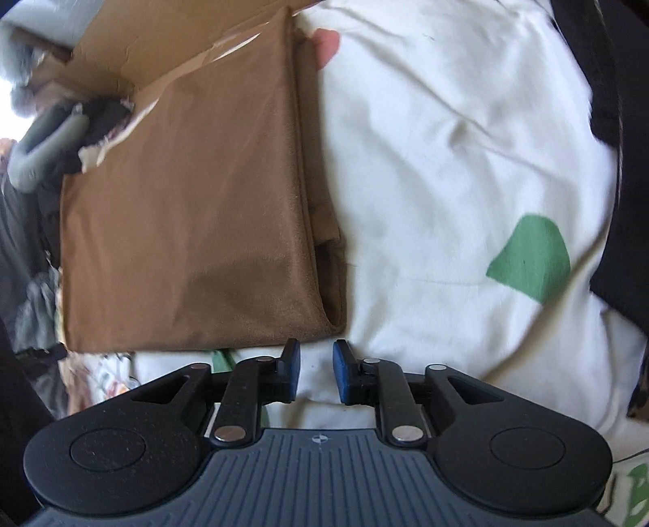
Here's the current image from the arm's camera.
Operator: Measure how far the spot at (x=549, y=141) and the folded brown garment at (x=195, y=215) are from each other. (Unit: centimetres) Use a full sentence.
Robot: The folded brown garment at (x=195, y=215) lies at a distance from the spot at (x=549, y=141) of about 29.1 centimetres.
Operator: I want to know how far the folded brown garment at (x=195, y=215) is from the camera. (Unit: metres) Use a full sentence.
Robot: Looking through the camera, the folded brown garment at (x=195, y=215) is about 0.264 metres away.
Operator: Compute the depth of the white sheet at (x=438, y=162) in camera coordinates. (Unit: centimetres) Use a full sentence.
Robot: Along the camera's viewing axis, the white sheet at (x=438, y=162) is 16.6 centimetres out.
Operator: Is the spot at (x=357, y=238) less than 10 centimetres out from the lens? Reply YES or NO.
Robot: NO
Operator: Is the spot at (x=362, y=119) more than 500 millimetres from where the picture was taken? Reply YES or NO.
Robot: NO
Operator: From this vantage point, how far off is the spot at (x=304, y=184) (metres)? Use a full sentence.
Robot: The z-distance from the camera to the spot at (x=304, y=184) is 0.202 metres.
